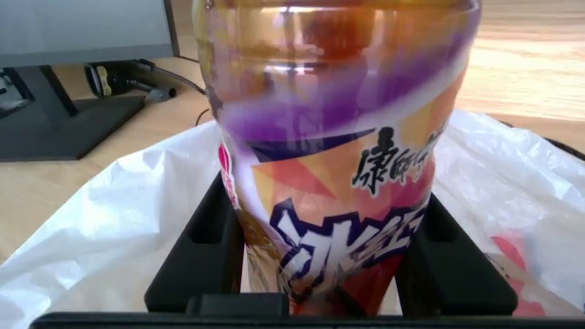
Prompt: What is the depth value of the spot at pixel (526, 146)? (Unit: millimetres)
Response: 170mm

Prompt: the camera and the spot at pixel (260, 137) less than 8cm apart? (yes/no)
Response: Yes

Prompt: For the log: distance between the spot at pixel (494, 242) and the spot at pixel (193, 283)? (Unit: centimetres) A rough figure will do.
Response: 19cm

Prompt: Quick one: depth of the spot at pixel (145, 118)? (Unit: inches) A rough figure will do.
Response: 18in

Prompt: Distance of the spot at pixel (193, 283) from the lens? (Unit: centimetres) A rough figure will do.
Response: 7cm

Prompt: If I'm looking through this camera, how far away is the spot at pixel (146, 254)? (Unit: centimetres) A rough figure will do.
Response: 10cm

